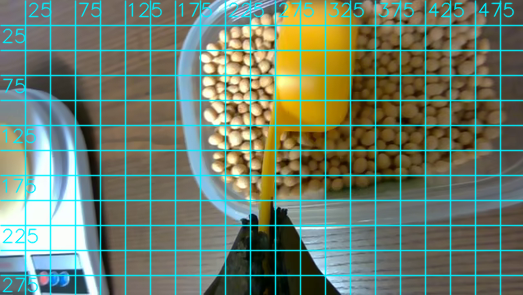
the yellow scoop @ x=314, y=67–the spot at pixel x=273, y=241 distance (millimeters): 75
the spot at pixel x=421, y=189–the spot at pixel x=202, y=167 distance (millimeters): 101
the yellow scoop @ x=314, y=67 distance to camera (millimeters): 115
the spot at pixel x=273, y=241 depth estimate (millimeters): 81
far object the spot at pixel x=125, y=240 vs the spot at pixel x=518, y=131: spot at pixel x=125, y=240
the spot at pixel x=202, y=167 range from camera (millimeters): 134
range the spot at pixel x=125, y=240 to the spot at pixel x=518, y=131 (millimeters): 281
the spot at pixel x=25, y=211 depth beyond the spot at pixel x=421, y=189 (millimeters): 114
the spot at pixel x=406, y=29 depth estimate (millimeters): 132
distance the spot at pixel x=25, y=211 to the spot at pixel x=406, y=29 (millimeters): 312
